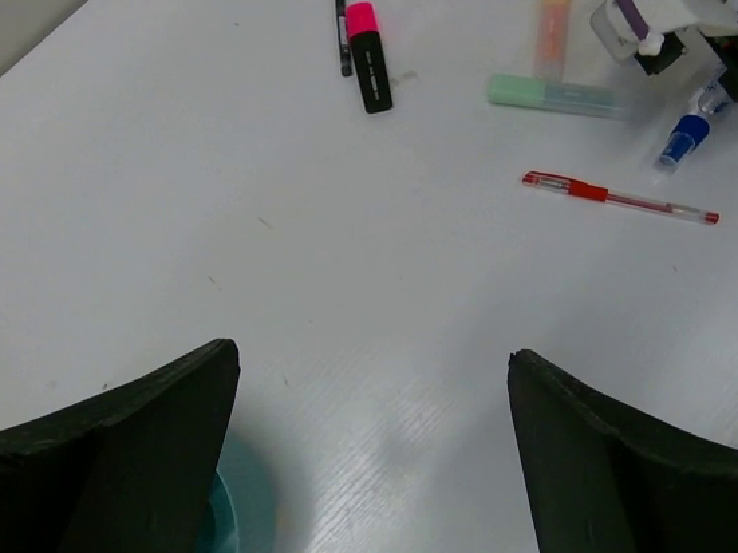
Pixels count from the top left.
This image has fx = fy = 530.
Say the depth of the point at <654, 413>. In cm, please. Use a full sentence.
=> The distance from the camera to the point at <654, 413> is 35.9 cm.
what is distance of the pink-and-black highlighter seen at <369, 59> to the camera
In cm, please. Use a full sentence.
=> The pink-and-black highlighter seen at <369, 59> is at a depth of 46.2 cm.
Which one's nearer, the short round teal cup seen at <244, 529> or the thin red pen seen at <620, 198>? Use a full sentence.
=> Comparing how far the short round teal cup seen at <244, 529> and the thin red pen seen at <620, 198> are from the camera, the nearer is the short round teal cup.
